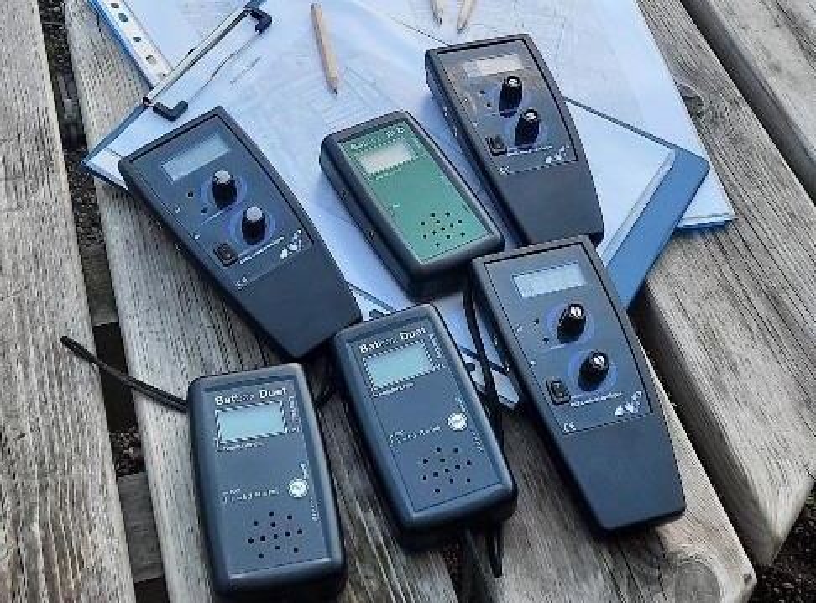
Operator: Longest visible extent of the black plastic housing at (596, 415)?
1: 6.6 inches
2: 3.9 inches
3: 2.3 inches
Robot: 1: 6.6 inches
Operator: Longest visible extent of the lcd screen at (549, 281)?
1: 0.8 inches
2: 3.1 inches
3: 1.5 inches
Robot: 3: 1.5 inches
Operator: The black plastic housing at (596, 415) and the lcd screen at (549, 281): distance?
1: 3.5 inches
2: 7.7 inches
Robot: 1: 3.5 inches
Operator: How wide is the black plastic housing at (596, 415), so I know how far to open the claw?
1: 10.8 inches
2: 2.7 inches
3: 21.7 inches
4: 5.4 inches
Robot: 2: 2.7 inches
